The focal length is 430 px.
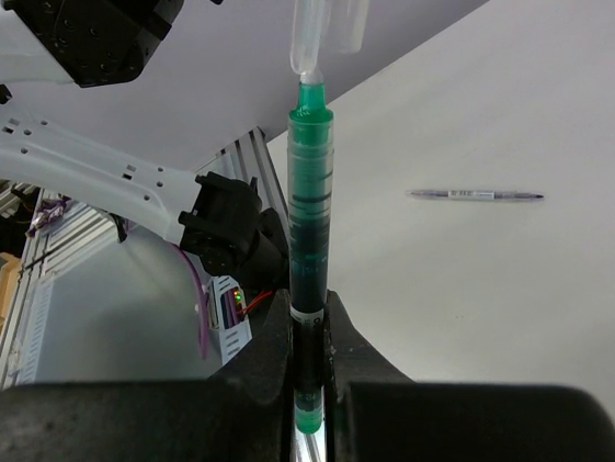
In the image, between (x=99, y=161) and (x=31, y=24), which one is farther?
(x=99, y=161)

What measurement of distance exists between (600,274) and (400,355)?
0.184 metres

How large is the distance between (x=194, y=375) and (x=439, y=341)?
0.294 meters

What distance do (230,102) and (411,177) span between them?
0.351 m

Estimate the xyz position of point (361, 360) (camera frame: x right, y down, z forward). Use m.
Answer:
(0.011, 0.027, 0.087)

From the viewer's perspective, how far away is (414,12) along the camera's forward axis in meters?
0.681

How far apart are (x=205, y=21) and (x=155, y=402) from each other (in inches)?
26.64

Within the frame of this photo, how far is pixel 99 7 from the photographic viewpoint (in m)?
0.221

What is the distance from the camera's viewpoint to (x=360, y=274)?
0.474m

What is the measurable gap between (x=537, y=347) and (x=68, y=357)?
0.645m

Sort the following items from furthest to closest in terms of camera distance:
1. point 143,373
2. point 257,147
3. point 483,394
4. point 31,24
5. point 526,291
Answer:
point 257,147
point 143,373
point 526,291
point 31,24
point 483,394

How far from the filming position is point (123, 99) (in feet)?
2.183

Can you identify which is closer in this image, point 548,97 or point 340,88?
point 548,97

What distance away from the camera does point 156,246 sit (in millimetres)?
700

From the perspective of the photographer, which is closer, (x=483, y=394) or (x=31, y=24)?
(x=483, y=394)

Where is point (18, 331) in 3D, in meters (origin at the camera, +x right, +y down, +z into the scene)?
(-0.518, 0.181, 0.767)

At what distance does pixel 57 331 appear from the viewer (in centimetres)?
70.7

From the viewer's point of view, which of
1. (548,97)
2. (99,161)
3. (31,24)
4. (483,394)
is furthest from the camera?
(548,97)

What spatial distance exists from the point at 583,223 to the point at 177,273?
51.8cm

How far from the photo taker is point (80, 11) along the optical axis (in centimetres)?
22.3

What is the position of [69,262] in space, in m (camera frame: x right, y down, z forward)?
(-0.449, 0.060, 0.812)

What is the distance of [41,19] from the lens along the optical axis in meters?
0.236

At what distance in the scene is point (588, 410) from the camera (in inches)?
1.28
